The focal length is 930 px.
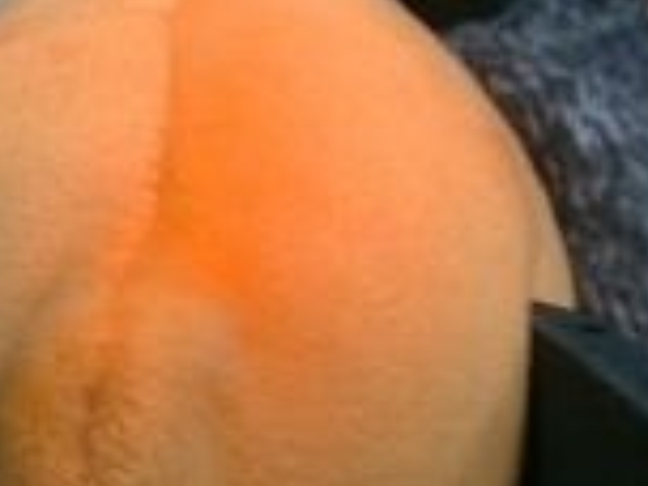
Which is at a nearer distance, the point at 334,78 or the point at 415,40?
the point at 334,78

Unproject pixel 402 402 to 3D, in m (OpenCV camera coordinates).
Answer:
(0.006, 0.013, 0.080)

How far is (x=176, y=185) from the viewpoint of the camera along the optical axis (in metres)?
0.081

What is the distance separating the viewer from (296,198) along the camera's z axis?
0.081 metres

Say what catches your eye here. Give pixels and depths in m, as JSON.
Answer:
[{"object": "plush", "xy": [240, 215], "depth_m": 0.080}]

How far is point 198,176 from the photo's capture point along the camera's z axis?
0.265ft

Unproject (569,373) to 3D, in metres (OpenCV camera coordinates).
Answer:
(0.021, 0.012, 0.089)

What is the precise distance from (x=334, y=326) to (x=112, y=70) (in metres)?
0.032

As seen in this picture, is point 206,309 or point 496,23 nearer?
point 206,309

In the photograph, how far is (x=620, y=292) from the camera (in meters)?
0.159

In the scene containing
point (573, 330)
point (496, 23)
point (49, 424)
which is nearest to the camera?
point (49, 424)

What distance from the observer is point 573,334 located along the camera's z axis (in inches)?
3.69

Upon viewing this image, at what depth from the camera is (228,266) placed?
0.078m

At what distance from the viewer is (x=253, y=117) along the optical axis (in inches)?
3.28

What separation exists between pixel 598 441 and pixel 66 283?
0.157ft

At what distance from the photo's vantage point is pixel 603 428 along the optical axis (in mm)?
84

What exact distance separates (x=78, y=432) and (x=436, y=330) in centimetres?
3.2
